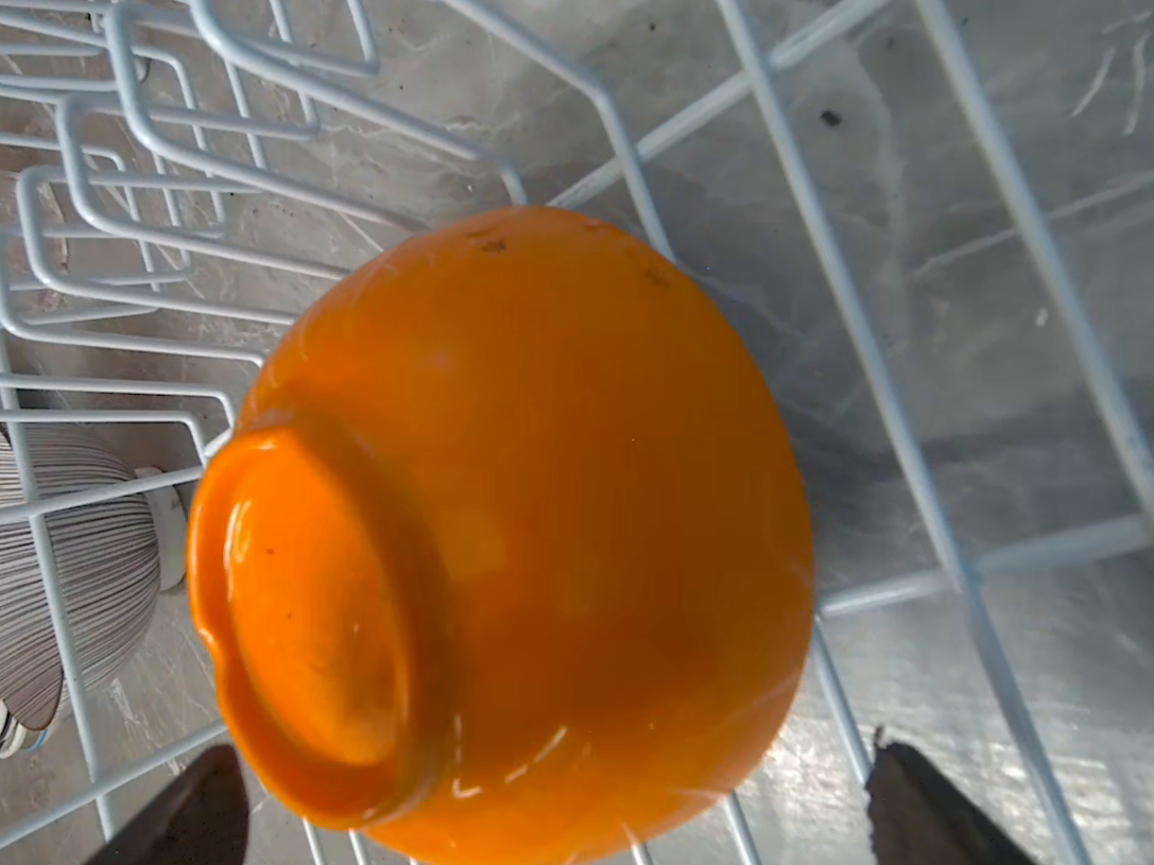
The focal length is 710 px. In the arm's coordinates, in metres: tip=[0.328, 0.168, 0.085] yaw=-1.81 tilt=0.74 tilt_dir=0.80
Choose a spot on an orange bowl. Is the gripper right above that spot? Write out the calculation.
Orange bowl: at (506, 550)
Spot straight below the gripper: (548, 782)
Gap right in the picture: about -0.003 m
Gap up in the picture: about 0.030 m
Picture right, in the arm's axes = (cos(yaw), sin(yaw)) = (cos(-1.81), sin(-1.81)) = (-0.237, -0.972)
Picture up, in the arm's axes = (-sin(yaw), cos(yaw)) = (0.972, -0.237)
Move = gap right * picture right + gap up * picture up = -0.003 * (-0.237, -0.972) + 0.030 * (0.972, -0.237) = (0.030, -0.004) m
Target = tip + move = (0.328, 0.168) + (0.030, -0.004) = (0.358, 0.164) m
Length of the move = sqrt(0.030^2 + (-0.004)^2) = 0.030 m
Lined up (within 0.02 m)? 0.030 >= 0.02, so no
